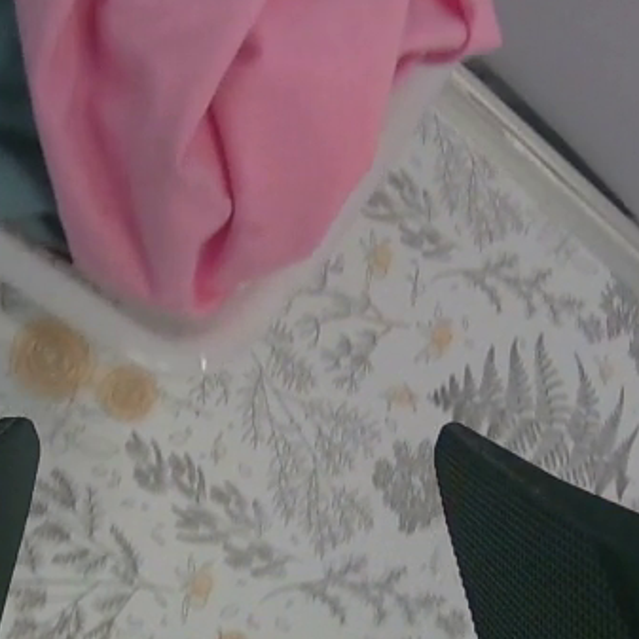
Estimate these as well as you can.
1. In gripper-forward terms, how far away is the pink cloth at (220,44) from the tips? I need it in centimetres. Roughly is fine.
13
